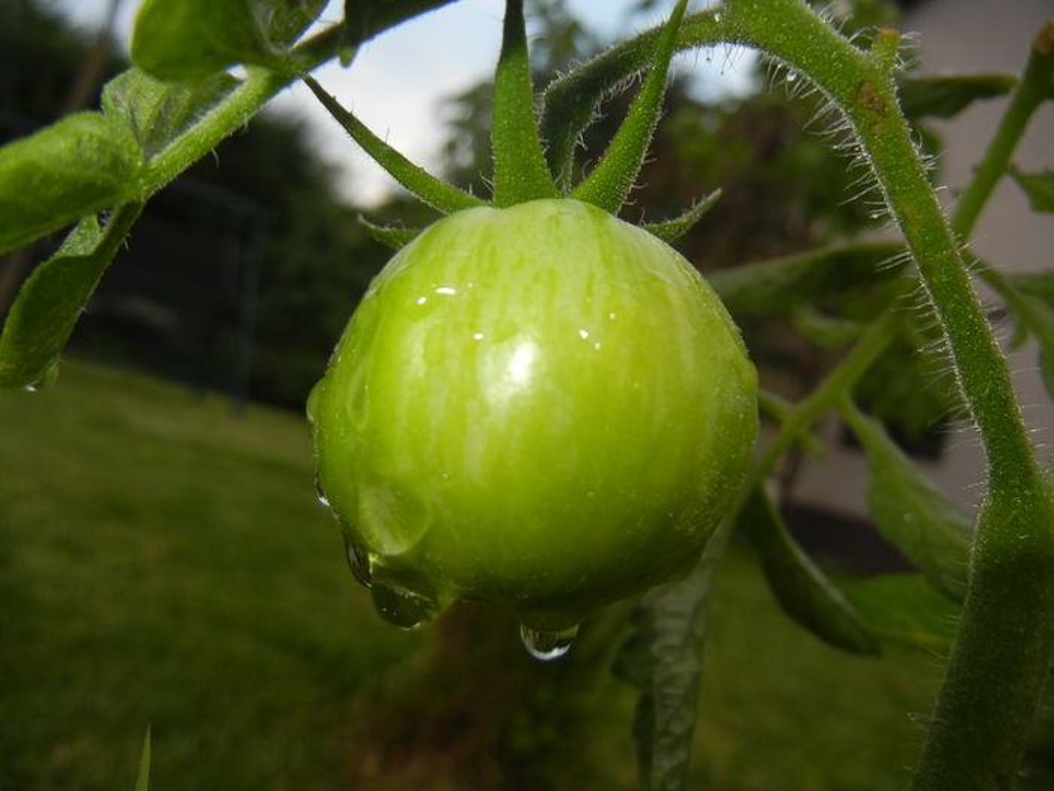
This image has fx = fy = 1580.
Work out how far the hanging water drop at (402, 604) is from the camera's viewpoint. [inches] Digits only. 5.6
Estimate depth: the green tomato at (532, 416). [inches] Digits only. 5.2
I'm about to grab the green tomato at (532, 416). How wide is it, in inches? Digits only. 1.5
